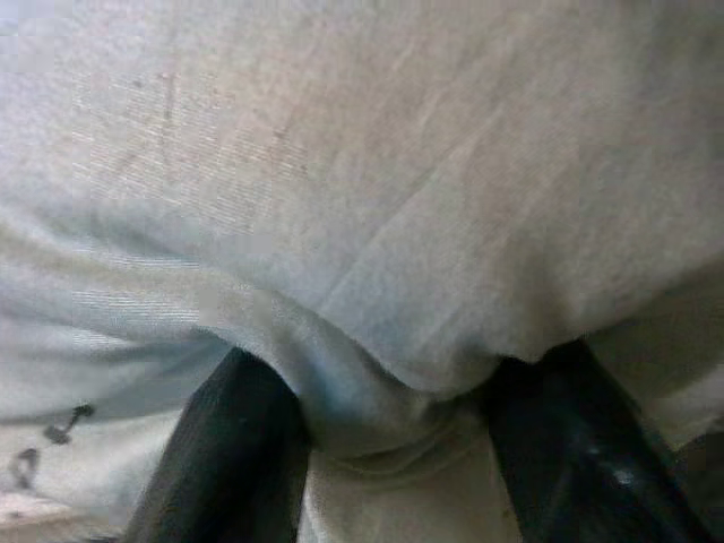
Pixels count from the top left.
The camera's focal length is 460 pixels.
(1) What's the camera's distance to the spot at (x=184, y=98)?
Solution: 0.058 metres
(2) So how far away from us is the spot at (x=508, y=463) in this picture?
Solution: 0.070 metres
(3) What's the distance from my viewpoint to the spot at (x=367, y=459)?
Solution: 0.086 metres
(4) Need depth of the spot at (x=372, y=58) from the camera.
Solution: 0.054 metres
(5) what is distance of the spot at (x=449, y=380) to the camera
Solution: 0.063 metres
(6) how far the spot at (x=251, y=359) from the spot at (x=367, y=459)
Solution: 0.034 metres
